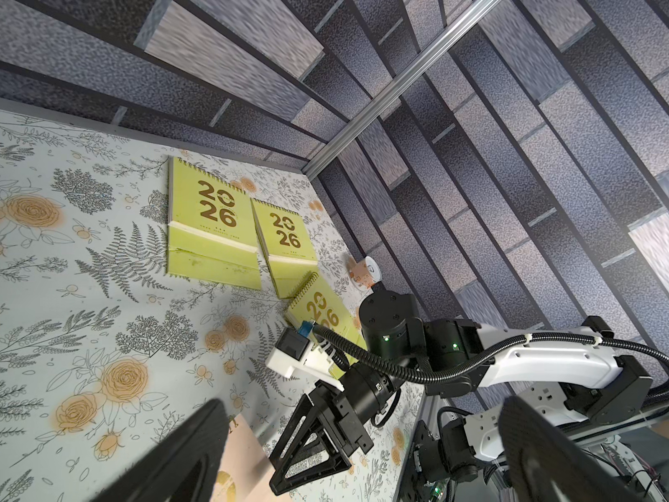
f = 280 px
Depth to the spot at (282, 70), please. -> 587 millimeters.
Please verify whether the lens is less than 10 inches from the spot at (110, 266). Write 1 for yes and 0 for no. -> 0
